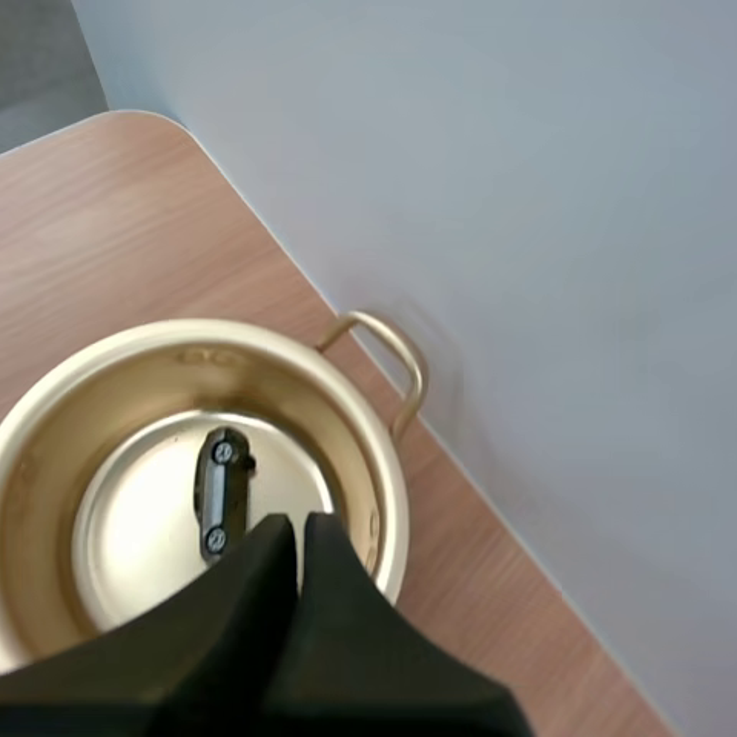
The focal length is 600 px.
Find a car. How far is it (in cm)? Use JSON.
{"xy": [220, 495], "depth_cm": 27.6}
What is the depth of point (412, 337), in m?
0.287
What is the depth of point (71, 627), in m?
0.250
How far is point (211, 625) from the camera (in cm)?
6.9
